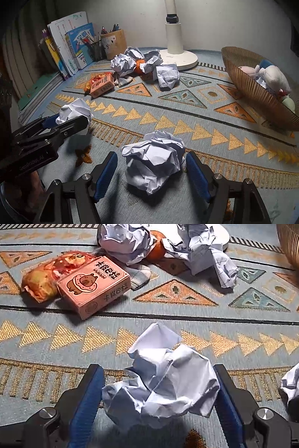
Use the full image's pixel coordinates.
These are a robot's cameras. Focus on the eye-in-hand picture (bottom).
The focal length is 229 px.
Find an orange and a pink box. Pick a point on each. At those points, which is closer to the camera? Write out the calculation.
Orange: pixel (157, 244), depth ≈ 25.6 cm
Pink box: pixel (94, 285), depth ≈ 19.1 cm
Comparison: 19.1 < 25.6
Closer to the camera: pink box
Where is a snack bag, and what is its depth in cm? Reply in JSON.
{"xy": [46, 278], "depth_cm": 18.9}
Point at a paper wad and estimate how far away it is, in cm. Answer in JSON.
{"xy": [163, 385], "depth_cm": 8.9}
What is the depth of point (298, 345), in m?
0.202
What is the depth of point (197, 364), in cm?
9.7
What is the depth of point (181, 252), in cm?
24.8
